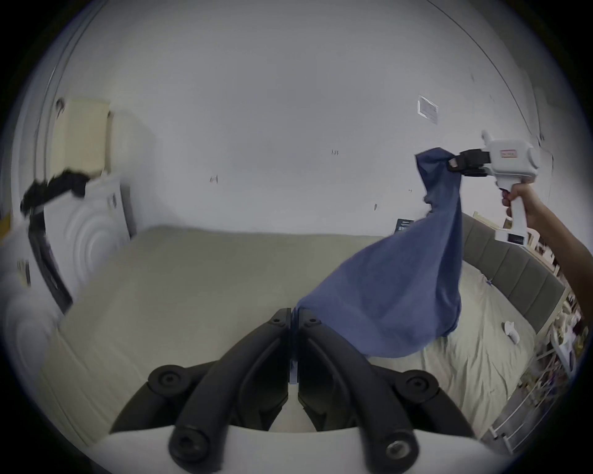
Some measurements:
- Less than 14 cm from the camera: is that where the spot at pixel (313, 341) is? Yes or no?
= Yes.
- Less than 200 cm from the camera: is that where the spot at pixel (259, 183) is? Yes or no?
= Yes.
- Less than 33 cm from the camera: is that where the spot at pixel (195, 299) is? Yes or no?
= No.
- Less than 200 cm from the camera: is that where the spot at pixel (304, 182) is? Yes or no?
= Yes.
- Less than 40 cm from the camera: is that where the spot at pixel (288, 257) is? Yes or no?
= No.
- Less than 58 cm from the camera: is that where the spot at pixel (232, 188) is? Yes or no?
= No.
